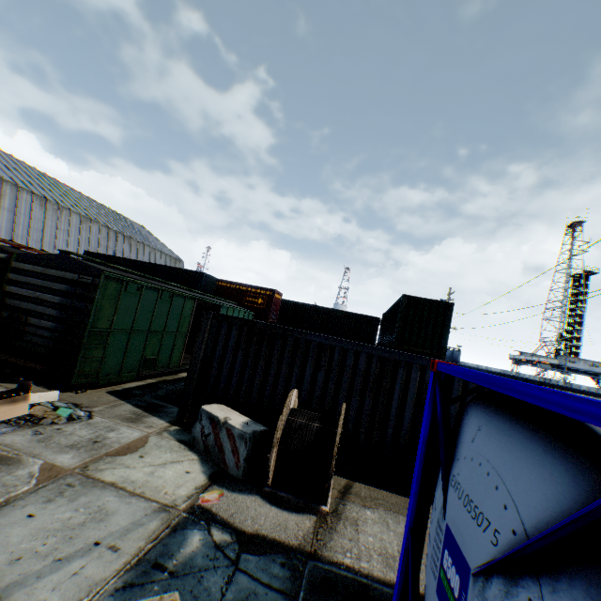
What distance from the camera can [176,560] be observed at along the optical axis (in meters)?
3.65

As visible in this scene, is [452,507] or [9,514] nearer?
[452,507]

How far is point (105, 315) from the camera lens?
881 cm

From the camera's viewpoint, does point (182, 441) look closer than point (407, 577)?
No

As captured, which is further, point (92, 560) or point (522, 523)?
point (92, 560)

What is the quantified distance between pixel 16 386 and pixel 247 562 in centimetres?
810

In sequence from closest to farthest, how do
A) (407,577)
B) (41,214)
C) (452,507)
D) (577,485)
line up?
(577,485)
(452,507)
(407,577)
(41,214)

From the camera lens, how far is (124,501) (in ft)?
14.7

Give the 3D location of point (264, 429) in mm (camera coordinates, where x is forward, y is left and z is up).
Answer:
(6242, 751, -2682)

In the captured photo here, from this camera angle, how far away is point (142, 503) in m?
4.51

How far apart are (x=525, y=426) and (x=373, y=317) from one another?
3124 cm

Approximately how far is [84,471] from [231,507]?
2525mm

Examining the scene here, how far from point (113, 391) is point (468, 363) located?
232 ft

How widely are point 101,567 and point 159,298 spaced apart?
866cm

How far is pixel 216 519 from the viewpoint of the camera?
4.51 metres

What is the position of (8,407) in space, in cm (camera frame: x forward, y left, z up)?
(598, 580, -212)

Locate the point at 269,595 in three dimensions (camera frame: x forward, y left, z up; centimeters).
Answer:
(344, 35, -338)

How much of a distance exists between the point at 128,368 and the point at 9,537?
708 centimetres

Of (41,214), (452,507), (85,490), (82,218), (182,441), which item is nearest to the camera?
(452,507)

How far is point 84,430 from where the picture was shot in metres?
6.38

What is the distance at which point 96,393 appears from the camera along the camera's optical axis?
868 centimetres

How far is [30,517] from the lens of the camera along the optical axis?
382 cm

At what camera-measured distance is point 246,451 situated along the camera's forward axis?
575cm
